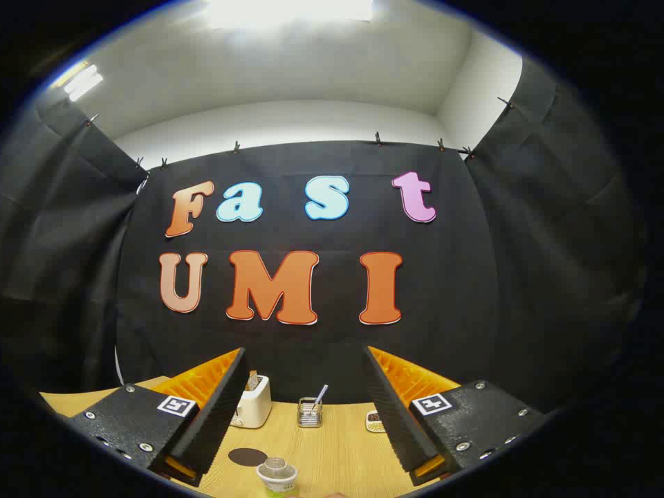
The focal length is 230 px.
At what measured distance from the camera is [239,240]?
798 mm

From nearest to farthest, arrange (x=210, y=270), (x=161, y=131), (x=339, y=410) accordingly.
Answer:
(x=339, y=410), (x=210, y=270), (x=161, y=131)

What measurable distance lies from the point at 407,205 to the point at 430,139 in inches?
59.01

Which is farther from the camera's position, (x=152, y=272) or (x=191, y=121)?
(x=191, y=121)

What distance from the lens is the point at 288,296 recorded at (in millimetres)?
716

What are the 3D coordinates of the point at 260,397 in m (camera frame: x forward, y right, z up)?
(0.453, -0.177, -0.450)

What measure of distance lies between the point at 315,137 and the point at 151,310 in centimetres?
173.3

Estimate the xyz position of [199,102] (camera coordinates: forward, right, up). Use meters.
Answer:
(1.557, -1.299, 1.794)

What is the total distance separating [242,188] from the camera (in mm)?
910

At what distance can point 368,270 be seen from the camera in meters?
0.76

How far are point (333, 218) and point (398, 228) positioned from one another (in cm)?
24.5

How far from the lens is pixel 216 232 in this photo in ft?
2.68

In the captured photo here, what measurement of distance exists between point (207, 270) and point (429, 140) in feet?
7.07

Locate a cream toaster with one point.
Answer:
[254, 404]

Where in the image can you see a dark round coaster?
[247, 456]

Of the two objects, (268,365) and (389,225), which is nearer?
(268,365)

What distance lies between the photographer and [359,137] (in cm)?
166.5

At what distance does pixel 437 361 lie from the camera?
0.65 meters

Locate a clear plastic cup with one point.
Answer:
(277, 474)

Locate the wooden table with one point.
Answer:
(335, 449)

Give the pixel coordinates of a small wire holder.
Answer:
(310, 412)

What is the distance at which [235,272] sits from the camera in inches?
29.27

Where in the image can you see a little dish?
(374,420)
